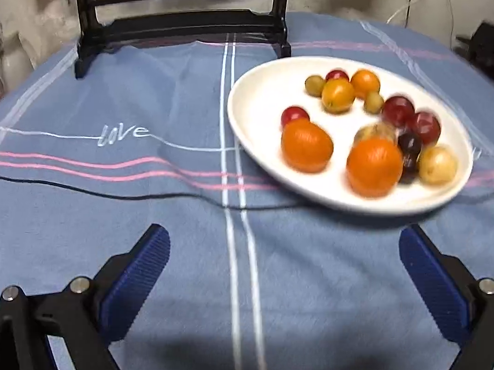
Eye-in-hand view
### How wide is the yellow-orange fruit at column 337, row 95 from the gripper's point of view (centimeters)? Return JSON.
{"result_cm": 4.0}

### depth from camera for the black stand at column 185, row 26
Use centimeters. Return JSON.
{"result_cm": 43.4}

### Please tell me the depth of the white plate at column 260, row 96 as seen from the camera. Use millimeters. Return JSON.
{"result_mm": 310}

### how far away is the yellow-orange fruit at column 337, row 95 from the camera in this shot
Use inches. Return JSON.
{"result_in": 11.9}

